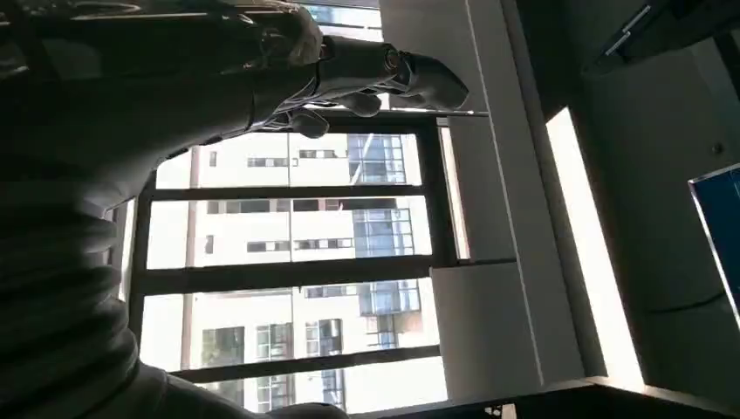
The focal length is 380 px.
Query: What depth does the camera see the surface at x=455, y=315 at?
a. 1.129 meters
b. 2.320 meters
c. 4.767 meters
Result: b
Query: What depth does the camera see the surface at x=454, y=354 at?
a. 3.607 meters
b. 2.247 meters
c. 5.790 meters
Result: b
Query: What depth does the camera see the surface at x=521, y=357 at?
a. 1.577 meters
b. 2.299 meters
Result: b
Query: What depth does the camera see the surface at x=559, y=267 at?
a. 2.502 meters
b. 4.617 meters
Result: a
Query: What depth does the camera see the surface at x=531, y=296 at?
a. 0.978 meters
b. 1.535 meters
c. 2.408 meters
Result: c
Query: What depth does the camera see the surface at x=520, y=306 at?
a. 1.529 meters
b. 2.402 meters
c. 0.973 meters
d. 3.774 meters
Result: b
